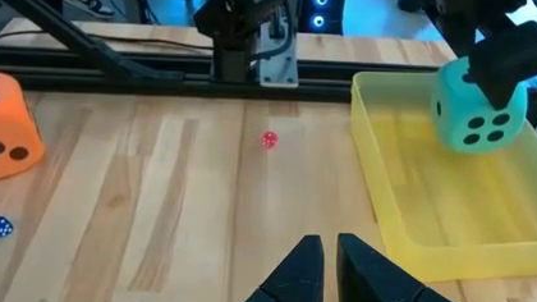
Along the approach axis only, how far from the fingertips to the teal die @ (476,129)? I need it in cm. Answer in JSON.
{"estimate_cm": 32.8}
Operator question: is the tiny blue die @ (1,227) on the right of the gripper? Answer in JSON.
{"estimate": false}
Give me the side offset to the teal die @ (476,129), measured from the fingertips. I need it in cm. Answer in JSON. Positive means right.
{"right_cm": 17.5}
